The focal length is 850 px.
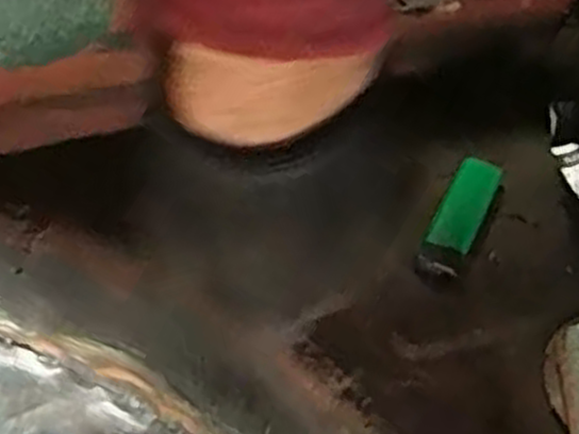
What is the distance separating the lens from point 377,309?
408 mm

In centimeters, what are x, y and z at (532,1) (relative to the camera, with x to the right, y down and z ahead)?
(13.4, -11.8, 47.5)

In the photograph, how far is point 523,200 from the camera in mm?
467

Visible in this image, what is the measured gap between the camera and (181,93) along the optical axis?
9.68 inches

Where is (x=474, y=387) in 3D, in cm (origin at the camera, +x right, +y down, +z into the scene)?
(8.4, 7.8, 38.1)

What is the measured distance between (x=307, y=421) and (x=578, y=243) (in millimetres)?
175

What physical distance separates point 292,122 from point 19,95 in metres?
0.254

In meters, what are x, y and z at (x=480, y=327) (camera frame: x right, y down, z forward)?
(0.091, 0.053, 0.403)

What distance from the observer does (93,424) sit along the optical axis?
1.616 feet

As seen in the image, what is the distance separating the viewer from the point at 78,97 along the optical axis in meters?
0.464

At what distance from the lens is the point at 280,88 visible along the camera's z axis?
9.58 inches

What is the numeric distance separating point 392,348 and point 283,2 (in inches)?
8.16

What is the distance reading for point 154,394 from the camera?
19.18 inches

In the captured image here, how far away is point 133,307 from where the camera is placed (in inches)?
17.47

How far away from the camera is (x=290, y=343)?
39.6 centimetres

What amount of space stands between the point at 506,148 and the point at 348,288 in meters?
0.142

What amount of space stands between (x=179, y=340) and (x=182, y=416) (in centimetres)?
6.8
